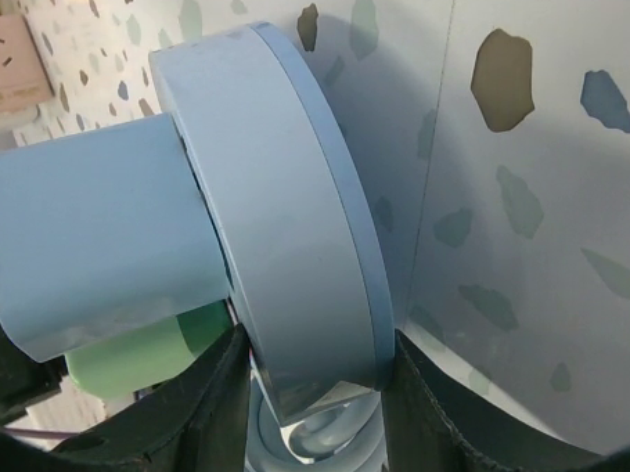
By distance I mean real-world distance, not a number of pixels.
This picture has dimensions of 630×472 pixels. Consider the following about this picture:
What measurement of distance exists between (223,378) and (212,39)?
7.4 cm

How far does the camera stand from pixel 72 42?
12.36 inches

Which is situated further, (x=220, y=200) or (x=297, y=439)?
(x=297, y=439)

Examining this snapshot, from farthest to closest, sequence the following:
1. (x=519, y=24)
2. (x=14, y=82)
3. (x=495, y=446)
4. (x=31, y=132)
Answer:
(x=31, y=132)
(x=14, y=82)
(x=519, y=24)
(x=495, y=446)

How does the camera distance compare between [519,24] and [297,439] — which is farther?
[297,439]

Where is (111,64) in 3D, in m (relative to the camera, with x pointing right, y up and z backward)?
(-0.101, 0.085, -0.277)

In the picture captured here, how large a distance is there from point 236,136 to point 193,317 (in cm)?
5.9

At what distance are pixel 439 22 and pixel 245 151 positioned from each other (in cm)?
4.7

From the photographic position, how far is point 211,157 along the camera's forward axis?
106 mm

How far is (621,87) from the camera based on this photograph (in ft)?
0.291

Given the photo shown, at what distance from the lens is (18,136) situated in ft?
1.980

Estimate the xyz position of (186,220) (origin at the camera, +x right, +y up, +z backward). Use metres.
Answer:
(-0.026, 0.003, -0.112)

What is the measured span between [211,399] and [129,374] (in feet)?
0.206

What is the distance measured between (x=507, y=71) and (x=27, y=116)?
1.562 ft

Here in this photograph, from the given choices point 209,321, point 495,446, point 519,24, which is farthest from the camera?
point 209,321

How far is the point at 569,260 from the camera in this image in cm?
10.8

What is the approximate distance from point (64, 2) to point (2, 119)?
160 mm

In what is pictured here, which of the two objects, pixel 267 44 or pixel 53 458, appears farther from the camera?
pixel 267 44

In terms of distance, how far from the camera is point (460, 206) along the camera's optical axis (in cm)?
12.6

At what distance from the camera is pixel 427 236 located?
13.9 cm

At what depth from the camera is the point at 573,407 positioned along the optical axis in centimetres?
12.0

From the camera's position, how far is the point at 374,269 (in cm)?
10.9

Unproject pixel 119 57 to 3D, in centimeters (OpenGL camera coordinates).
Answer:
(-9.2, 8.4, -26.4)
